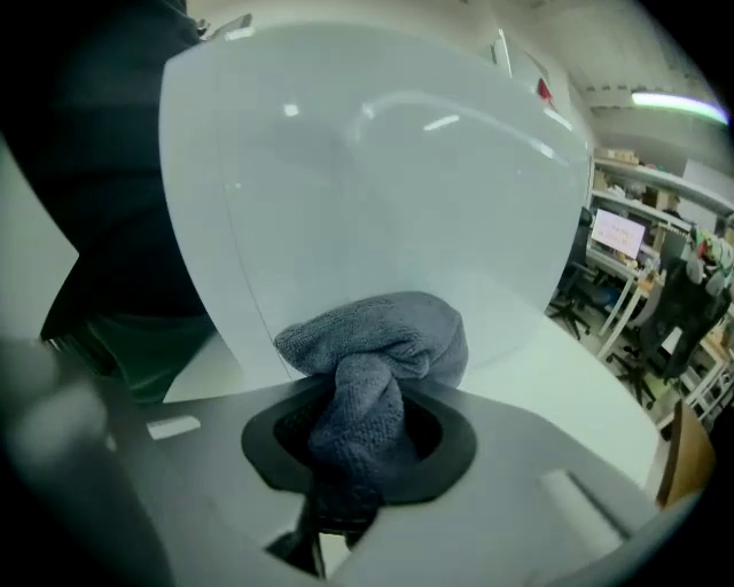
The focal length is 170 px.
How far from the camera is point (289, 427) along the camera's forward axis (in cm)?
5.8

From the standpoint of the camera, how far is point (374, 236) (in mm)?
109

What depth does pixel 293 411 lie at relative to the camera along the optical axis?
61 millimetres

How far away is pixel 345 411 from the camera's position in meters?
0.065

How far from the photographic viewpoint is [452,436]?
46 mm

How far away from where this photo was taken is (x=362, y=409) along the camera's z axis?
6.5 centimetres

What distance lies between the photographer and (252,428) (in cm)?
4.6

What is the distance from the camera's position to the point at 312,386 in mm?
81
